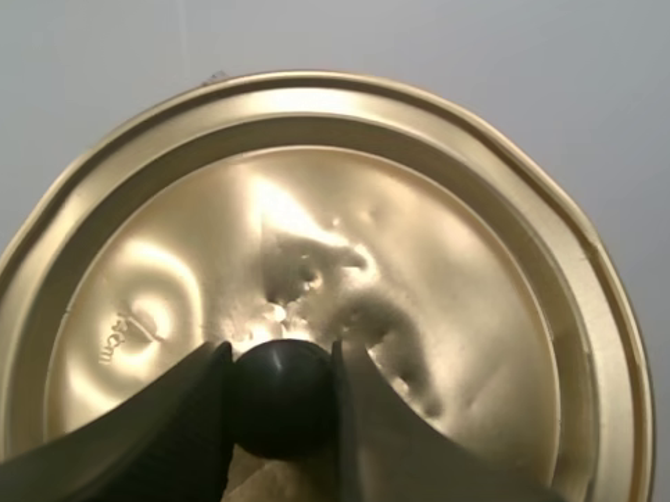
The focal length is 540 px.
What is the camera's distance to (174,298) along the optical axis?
0.482ft

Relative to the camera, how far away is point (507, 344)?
0.140m

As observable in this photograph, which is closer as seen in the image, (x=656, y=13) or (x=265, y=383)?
(x=265, y=383)

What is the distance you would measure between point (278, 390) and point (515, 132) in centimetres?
31.5

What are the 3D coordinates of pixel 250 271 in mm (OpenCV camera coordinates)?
(-22, 5, 145)

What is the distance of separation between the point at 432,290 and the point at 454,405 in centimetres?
2.9

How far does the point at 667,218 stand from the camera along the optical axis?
354mm

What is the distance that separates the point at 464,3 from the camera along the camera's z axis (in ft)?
1.275

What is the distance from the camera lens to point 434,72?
386 millimetres

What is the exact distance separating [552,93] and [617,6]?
82mm

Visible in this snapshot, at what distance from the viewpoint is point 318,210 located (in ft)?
0.487

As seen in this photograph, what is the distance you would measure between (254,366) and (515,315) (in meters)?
0.069

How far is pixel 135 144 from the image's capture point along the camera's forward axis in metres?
0.148

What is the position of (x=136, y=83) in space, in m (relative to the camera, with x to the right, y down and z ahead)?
(-0.150, -0.126, 0.403)

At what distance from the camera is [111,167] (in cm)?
14.8

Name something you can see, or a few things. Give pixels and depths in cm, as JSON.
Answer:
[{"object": "lid", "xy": [443, 289], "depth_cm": 14.2}]

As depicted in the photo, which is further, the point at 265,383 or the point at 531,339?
the point at 531,339
